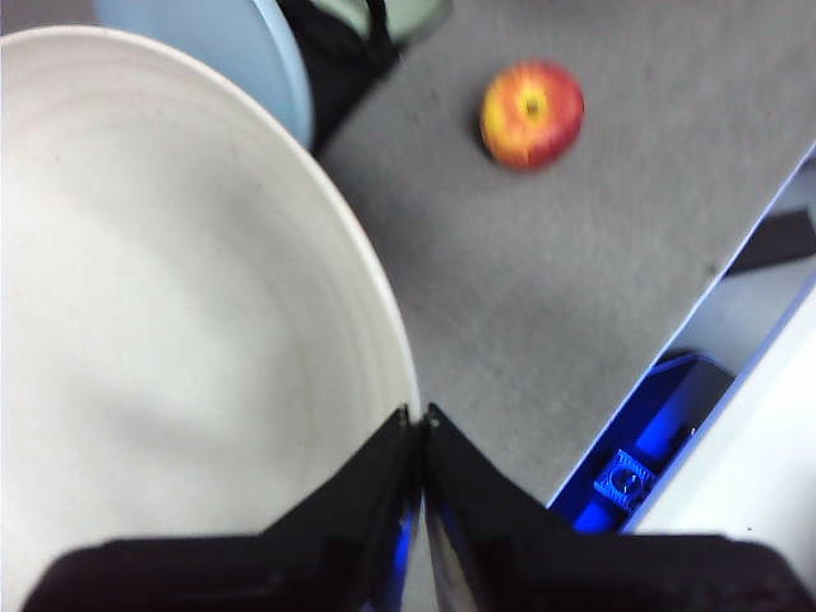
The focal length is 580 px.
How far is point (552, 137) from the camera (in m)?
0.402
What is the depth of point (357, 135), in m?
0.477
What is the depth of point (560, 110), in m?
0.399
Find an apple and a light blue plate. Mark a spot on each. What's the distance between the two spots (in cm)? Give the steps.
Apple: at (533, 98), depth ≈ 40.0 cm
Light blue plate: at (239, 37), depth ≈ 38.7 cm
Gap across the image ≈ 20.2 cm
Depth gap = 40.0 - 38.7 = 1.3 cm
Distance = √(gap across the image² + depth gap²) = √(20.2² + 1.3²) = 20.2 cm
